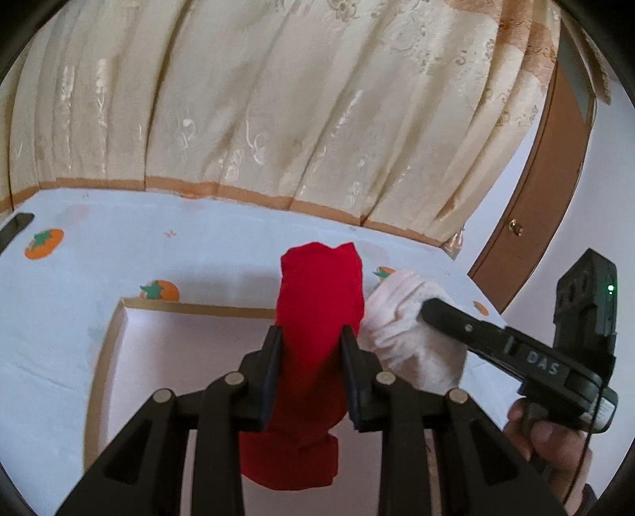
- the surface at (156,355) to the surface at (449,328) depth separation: 1.5 inches
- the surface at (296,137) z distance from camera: 16.4 inches
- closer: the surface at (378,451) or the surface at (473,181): The surface at (378,451)
